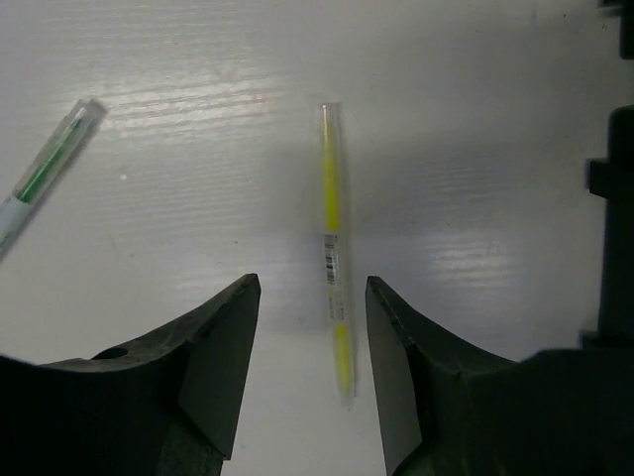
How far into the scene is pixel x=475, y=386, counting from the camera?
Depth: 4.4 cm.
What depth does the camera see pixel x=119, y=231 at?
I'd say 18.0 cm.
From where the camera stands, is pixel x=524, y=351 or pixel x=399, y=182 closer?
Going with pixel x=399, y=182.
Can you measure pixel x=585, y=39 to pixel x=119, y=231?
Approximately 21.4 cm.
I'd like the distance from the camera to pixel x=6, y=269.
Looks like 18.7 cm.
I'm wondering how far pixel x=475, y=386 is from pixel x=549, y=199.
Somewhere around 15.7 cm.
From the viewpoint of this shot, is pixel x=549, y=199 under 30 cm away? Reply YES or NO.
YES
